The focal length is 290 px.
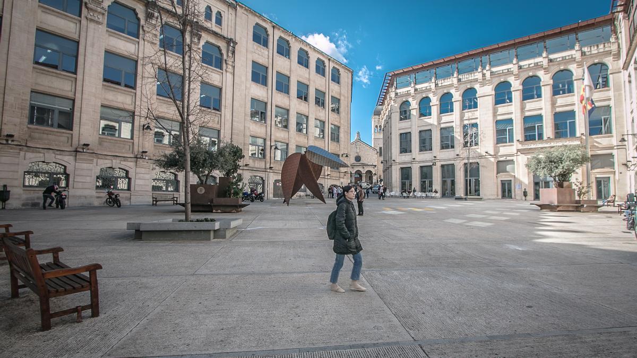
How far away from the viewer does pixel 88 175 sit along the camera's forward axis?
18922 mm

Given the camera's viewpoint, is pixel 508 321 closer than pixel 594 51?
Yes

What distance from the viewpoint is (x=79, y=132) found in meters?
18.8

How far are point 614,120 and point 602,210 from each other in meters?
22.0

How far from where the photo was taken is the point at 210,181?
25984 millimetres

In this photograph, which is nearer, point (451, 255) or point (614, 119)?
point (451, 255)

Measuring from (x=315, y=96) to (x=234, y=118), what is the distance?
11.8 metres

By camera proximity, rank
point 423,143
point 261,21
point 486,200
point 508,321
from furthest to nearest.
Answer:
point 423,143
point 486,200
point 261,21
point 508,321

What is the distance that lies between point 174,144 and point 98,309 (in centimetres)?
1429

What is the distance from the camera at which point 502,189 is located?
40.1 meters

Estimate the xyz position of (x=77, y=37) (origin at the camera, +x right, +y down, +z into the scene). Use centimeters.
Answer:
(-1620, -954, 1922)

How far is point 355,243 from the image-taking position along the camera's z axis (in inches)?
162

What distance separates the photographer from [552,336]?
9.02 feet

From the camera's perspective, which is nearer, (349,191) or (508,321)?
(508,321)

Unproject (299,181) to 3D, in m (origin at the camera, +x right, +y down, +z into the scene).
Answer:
(-0.88, 0.12, 13.40)

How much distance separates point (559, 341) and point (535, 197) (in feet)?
142

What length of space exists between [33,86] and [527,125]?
5060cm

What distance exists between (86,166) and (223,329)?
2163 cm

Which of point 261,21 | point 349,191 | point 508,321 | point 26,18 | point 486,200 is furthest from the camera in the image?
point 486,200

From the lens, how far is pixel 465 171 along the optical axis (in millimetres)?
43281

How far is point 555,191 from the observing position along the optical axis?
60.7 feet

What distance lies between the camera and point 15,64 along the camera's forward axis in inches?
666

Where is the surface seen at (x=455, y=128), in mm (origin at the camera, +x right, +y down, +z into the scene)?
(21214, -7909, 44312)
